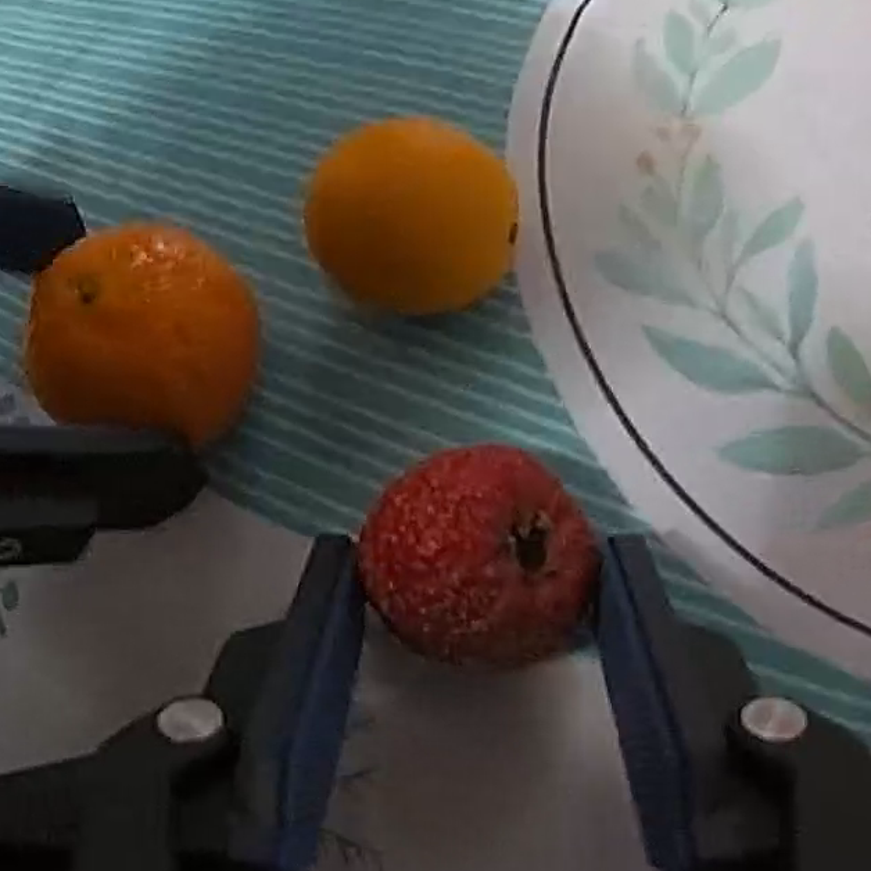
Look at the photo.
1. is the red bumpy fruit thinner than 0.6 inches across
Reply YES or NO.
NO
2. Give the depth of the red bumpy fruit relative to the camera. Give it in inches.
4.2
